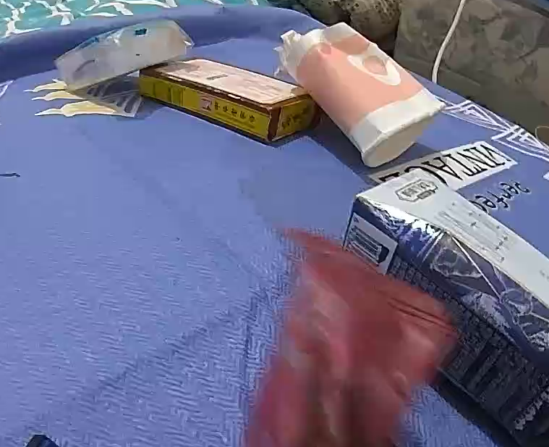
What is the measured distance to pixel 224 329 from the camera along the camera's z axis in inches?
5.87

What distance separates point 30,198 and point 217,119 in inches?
5.15

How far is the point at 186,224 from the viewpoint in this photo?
0.194m

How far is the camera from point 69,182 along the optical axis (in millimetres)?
213

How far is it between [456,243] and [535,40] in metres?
0.601

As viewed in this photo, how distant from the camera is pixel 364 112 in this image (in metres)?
0.240

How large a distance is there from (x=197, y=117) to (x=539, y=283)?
0.235 metres

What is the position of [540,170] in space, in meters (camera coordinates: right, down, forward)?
(0.232, -0.060, 0.339)

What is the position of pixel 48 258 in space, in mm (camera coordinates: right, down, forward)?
(-92, 11, 165)

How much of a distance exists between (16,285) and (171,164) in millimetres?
110

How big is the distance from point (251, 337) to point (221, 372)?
0.018 m

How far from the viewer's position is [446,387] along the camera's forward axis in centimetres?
14.5

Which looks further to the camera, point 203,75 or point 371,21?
point 371,21

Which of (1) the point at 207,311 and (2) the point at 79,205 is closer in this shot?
(1) the point at 207,311

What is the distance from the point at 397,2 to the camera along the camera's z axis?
68.8 centimetres

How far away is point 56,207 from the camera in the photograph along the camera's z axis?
0.194 m

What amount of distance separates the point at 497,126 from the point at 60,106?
39.0cm

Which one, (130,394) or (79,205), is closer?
(130,394)

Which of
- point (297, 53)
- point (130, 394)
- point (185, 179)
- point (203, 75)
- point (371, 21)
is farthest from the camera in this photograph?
point (371, 21)

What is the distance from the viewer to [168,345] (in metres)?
0.140

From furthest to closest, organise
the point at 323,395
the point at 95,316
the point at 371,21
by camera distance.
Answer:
the point at 371,21, the point at 95,316, the point at 323,395

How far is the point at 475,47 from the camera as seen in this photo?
0.607 meters

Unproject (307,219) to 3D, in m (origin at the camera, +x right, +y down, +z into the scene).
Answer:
(0.015, -0.002, 0.210)
